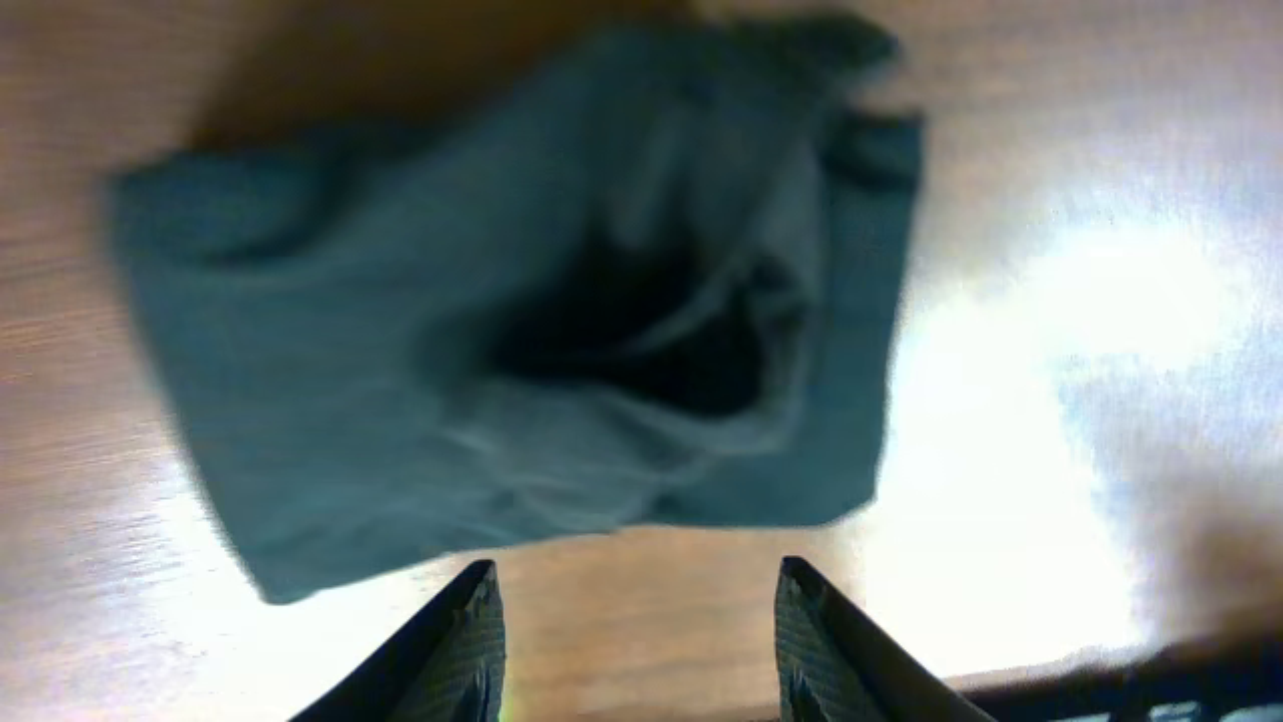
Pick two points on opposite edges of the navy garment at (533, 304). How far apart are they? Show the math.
Physical size ≈ 15.8 cm
Edge pixels: (504, 99), (567, 534)
Apparent size = √((567 - 504)² + (534 - 99)²) = 440 px
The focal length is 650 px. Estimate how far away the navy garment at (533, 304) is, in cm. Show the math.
Depth = focal length × physical size / apparent size = 650 × 15.8 / 440 = 23.3 cm
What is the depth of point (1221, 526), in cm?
31.1
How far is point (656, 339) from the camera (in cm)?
21.8
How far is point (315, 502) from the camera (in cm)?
23.1
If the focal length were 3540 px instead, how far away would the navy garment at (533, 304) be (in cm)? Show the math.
Depth = focal length × physical size / apparent size = 3540 × 15.8 / 440 = 127.1 cm
